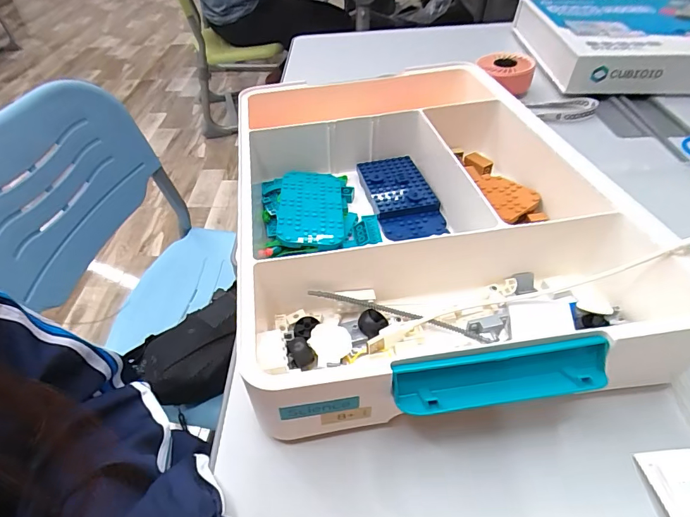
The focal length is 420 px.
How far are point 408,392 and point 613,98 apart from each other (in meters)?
0.587

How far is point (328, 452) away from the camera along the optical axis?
0.903 feet

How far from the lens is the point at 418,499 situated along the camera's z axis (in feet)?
0.848

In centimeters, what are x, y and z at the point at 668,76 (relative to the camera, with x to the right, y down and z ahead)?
(43.1, -24.6, 60.3)

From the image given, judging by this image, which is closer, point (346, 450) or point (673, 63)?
point (346, 450)

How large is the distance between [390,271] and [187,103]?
208.8 centimetres

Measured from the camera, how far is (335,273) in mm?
326

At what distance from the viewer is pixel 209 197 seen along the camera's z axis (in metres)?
1.512

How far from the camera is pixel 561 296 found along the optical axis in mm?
359

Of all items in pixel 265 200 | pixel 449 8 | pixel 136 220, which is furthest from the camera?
pixel 449 8

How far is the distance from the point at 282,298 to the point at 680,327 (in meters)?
0.252

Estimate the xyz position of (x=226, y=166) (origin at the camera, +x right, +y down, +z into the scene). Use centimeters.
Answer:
(-48.7, -37.6, 165.4)

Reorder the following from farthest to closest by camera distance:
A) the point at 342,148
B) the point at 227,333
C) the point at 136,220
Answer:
the point at 136,220 → the point at 227,333 → the point at 342,148

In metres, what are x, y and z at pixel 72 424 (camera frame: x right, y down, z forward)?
(-0.207, 0.126, 0.298)

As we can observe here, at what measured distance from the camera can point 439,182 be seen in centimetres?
53.1

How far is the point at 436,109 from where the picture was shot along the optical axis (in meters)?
0.479

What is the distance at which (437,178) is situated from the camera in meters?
0.527

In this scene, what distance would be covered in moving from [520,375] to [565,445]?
0.066m

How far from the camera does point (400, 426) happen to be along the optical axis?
289 millimetres

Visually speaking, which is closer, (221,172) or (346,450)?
(346,450)

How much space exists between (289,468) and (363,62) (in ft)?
3.126

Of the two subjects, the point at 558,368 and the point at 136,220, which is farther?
the point at 136,220

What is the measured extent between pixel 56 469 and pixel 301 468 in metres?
0.178
